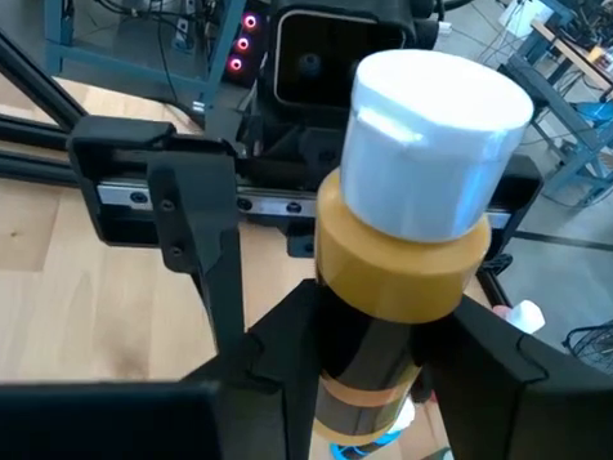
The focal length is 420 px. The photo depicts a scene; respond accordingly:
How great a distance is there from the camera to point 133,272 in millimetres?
424

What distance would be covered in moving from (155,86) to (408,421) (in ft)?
5.928

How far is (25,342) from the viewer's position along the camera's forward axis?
0.349 metres

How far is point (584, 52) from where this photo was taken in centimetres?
301.2

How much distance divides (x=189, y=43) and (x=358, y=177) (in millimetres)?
2119

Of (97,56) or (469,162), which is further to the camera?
(97,56)

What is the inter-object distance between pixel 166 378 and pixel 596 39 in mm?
3870

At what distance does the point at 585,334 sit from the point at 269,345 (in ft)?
7.549

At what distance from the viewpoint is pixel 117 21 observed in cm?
184.2

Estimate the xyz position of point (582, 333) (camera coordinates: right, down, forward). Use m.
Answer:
(1.335, 0.498, 1.919)

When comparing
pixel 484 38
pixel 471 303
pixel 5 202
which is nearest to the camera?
pixel 471 303

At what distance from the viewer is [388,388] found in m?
0.095

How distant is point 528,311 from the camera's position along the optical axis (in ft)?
1.210

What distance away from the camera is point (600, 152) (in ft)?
10.227

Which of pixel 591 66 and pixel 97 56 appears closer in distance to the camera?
pixel 97 56

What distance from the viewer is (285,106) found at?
0.542 ft

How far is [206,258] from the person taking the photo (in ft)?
0.441

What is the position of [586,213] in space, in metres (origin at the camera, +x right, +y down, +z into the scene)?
(2.255, -0.134, 3.190)

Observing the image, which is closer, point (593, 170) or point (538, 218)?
point (538, 218)

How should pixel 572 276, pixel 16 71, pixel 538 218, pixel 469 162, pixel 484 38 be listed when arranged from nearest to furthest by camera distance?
pixel 469 162, pixel 16 71, pixel 572 276, pixel 538 218, pixel 484 38

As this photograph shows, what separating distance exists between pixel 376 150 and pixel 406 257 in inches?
0.75

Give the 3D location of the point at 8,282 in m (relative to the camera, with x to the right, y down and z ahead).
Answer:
(-0.253, 0.045, 0.374)

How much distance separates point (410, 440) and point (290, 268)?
0.743ft
